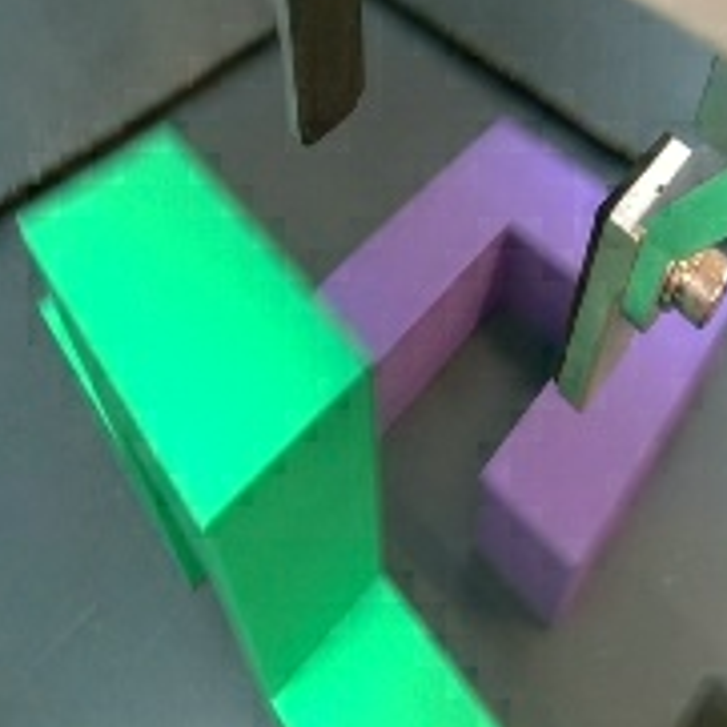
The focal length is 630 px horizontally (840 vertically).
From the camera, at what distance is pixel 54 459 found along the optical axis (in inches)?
8.26

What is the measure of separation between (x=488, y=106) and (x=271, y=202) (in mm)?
109

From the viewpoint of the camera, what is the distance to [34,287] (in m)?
0.249

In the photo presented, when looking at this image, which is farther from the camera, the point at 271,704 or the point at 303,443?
the point at 271,704

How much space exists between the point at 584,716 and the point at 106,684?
129 millimetres

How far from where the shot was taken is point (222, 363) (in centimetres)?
9.7

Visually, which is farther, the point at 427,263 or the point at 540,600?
the point at 427,263

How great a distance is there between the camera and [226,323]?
0.101 metres

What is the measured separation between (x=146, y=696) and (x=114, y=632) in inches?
0.71

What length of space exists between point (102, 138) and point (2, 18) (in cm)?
4.9

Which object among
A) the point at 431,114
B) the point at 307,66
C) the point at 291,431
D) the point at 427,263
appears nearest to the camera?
the point at 291,431

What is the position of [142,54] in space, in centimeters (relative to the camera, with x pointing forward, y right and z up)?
(28.8, -10.0, 10.5)

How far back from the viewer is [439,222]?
21.3 centimetres

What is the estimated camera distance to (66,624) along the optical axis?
0.183 m

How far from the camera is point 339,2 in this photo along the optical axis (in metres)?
0.160

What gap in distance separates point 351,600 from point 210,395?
55mm

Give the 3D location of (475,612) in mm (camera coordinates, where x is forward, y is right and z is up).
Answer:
(179, 32, -53)

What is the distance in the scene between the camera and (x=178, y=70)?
0.973 feet

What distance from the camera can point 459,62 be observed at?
312 millimetres

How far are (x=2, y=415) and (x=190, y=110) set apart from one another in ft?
0.450

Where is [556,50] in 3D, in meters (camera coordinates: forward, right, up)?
(0.279, 0.088, 0.107)

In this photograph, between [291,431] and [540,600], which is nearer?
[291,431]

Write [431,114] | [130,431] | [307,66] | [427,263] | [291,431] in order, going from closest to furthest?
[291,431]
[130,431]
[307,66]
[427,263]
[431,114]
